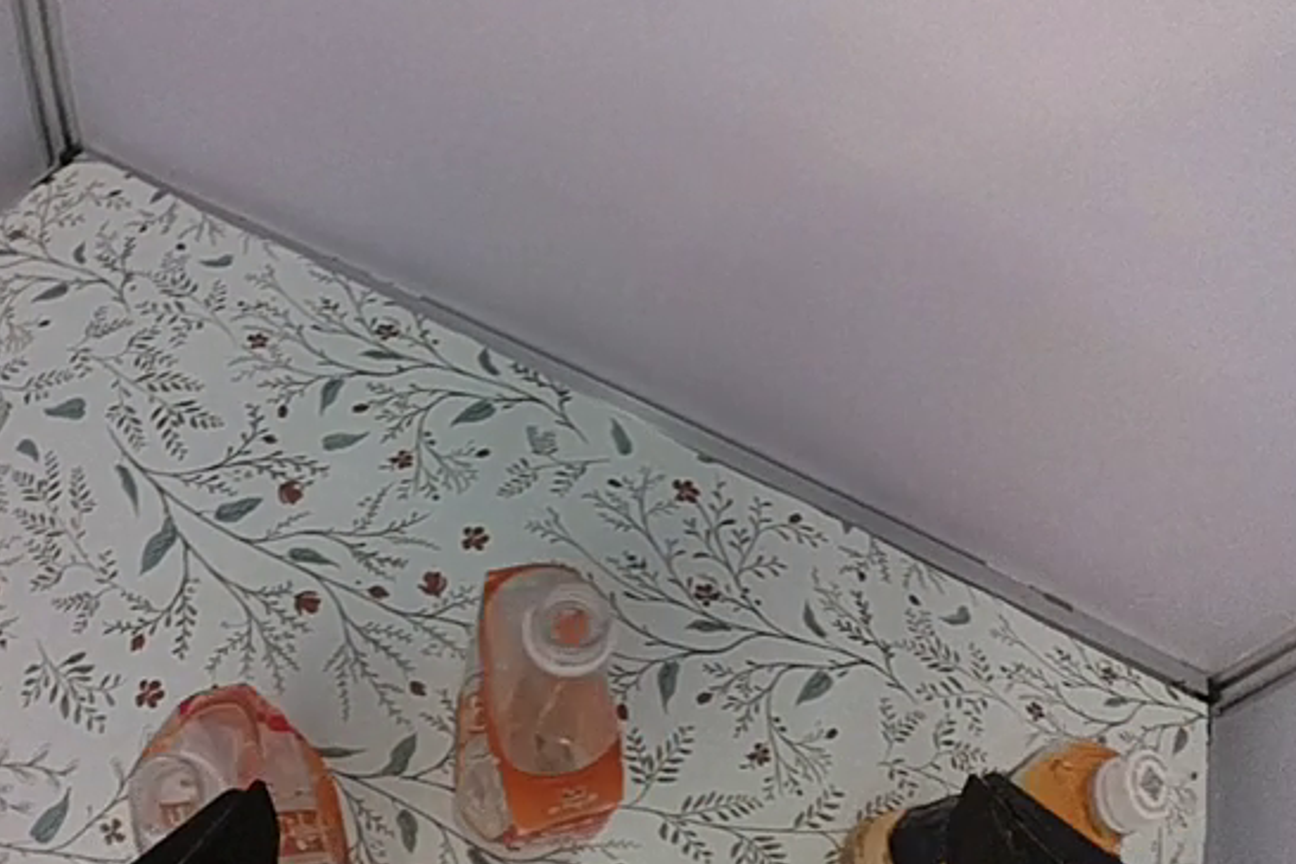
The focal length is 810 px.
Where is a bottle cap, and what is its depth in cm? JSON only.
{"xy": [568, 630], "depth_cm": 29.9}
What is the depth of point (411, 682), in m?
0.417
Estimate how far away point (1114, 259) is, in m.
0.372
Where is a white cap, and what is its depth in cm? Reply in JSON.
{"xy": [1133, 779], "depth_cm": 23.5}
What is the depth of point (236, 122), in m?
0.541
